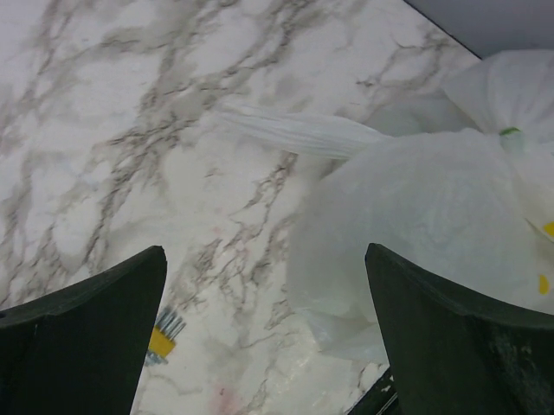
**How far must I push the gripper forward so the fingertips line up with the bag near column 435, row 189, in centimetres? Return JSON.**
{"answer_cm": 4.6}

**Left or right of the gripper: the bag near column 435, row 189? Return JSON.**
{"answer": "right"}

